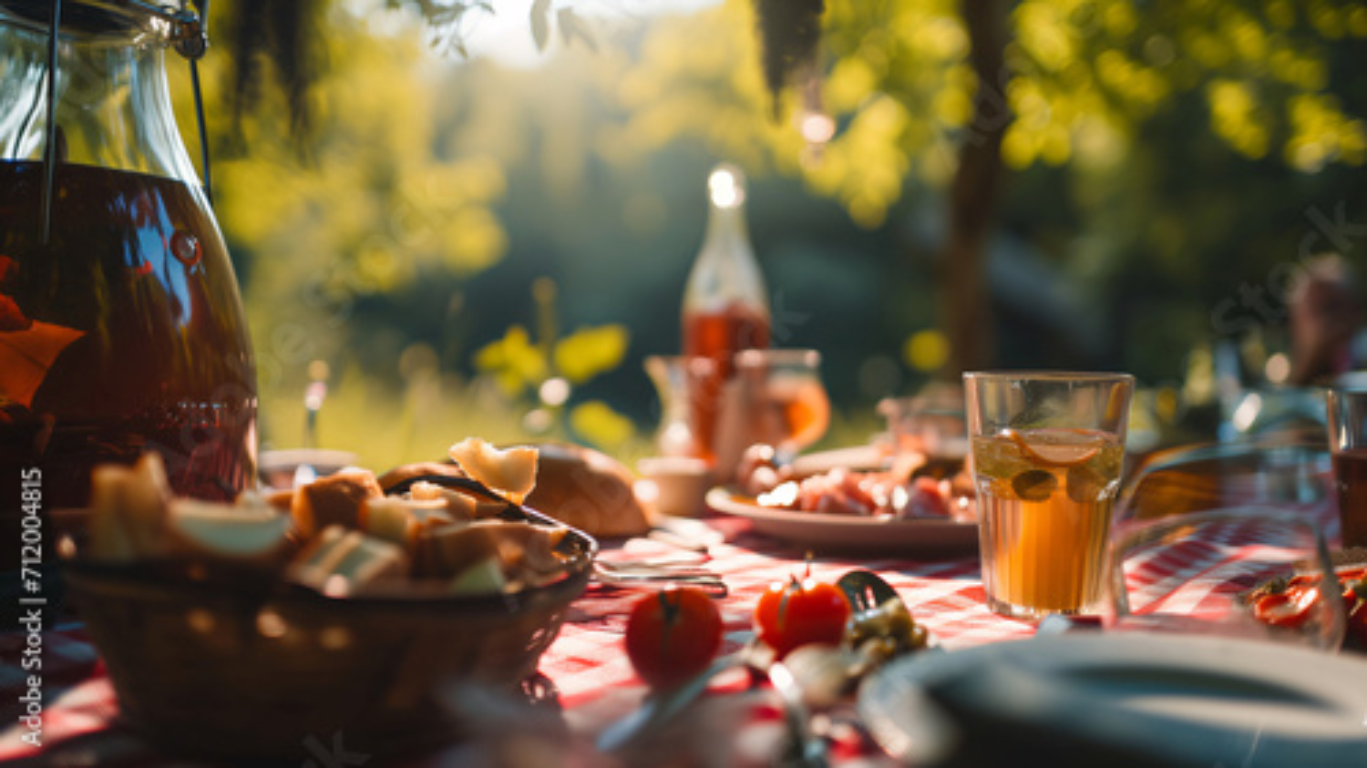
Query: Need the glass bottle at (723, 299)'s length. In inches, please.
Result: Approximately 12.3 in
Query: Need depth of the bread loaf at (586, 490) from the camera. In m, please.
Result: Approximately 1.036 m
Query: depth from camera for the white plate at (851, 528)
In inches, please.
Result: Approximately 37.5 in
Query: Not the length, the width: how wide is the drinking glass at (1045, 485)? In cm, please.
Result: Approximately 8.4 cm
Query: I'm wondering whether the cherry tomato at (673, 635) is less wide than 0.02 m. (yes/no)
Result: No
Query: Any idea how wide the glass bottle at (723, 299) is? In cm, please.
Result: Approximately 8.8 cm
